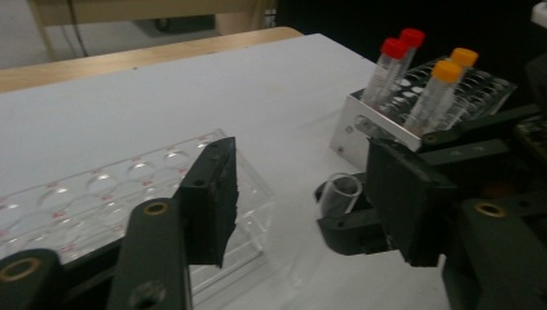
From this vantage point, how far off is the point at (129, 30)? about 205.8 cm
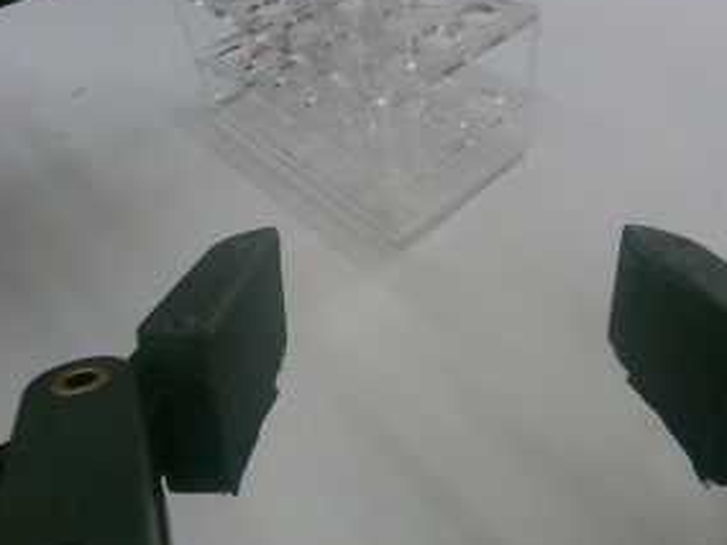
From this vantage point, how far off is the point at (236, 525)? about 17.2 cm
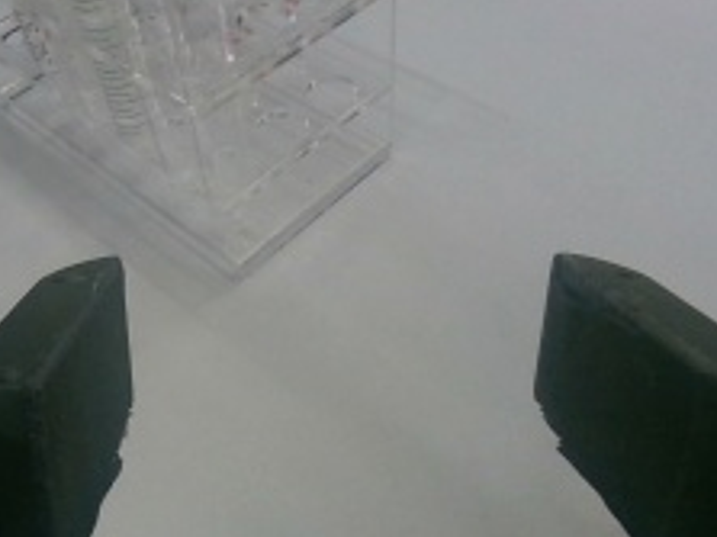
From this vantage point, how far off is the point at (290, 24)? about 20.1 cm
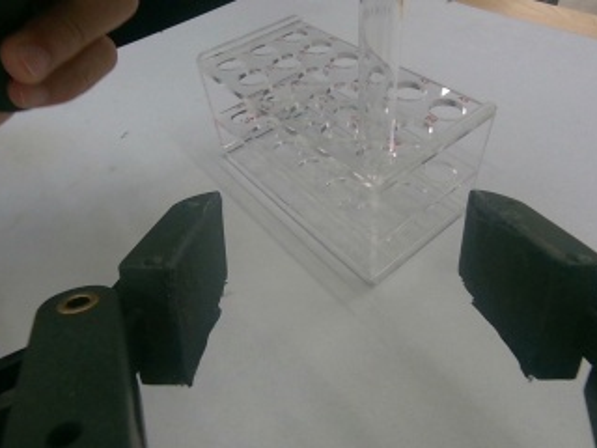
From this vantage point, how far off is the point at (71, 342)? about 6.2 cm
